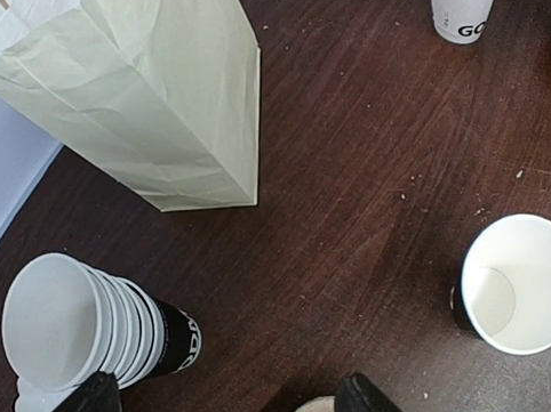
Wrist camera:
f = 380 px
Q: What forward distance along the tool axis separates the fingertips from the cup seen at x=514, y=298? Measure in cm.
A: Close to 13.8 centimetres.
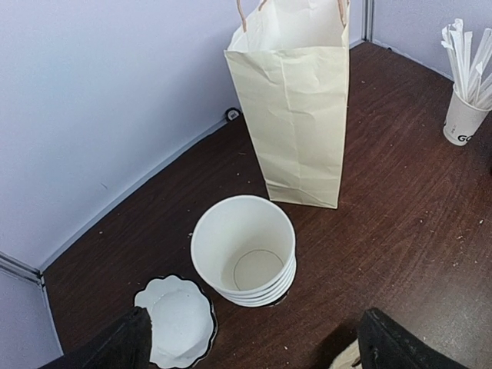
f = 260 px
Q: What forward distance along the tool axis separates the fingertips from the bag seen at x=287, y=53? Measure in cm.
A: Close to 15.9 centimetres.
